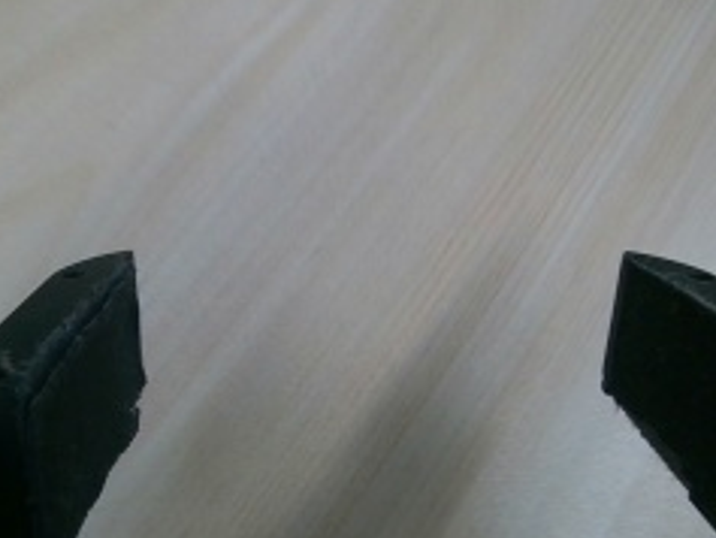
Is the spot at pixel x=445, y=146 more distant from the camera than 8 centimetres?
Yes
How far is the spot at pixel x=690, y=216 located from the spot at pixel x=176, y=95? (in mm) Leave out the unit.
125
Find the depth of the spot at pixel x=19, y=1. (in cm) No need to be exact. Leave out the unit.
16
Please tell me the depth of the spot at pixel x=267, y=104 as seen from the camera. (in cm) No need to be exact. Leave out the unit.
16
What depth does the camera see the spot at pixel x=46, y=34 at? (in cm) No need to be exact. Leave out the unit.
16
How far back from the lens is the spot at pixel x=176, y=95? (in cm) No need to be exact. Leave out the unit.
15
